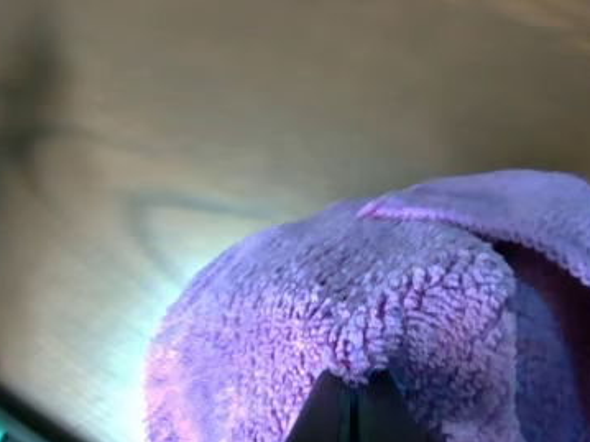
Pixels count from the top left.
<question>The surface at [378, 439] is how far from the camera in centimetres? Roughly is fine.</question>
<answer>7 cm.</answer>
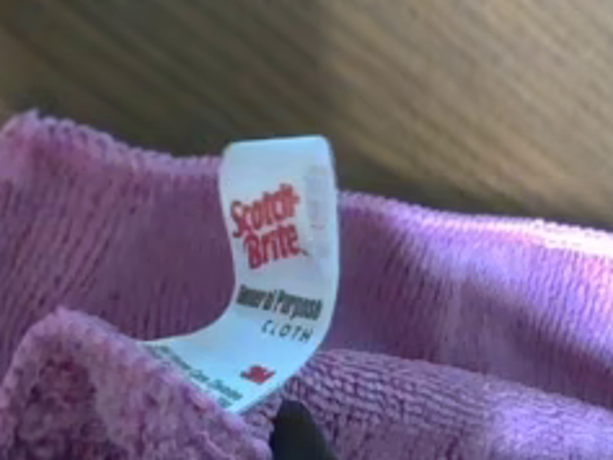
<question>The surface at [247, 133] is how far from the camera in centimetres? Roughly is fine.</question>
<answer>16 cm.</answer>
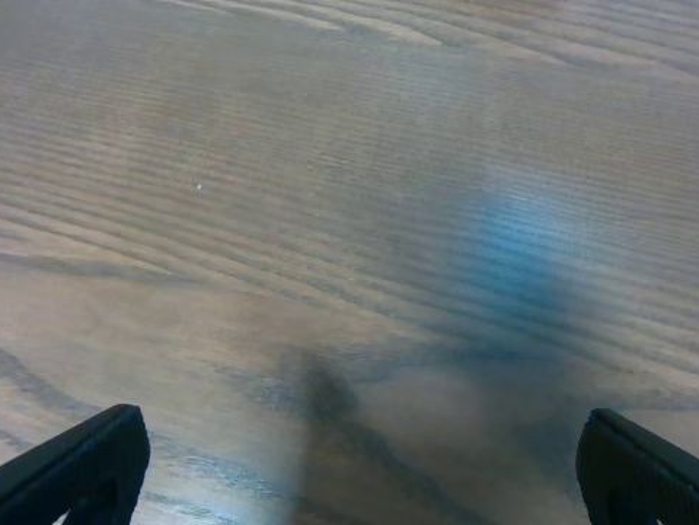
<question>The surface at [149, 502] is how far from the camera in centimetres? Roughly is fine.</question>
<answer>18 cm.</answer>
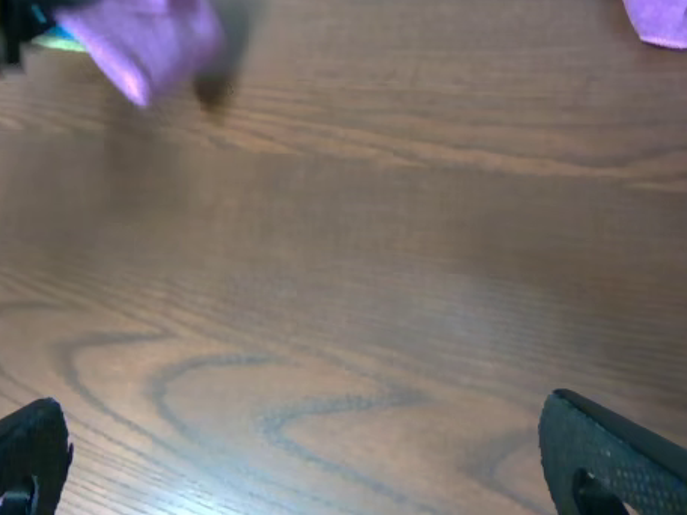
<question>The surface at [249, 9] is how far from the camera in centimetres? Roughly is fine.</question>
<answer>53 cm.</answer>
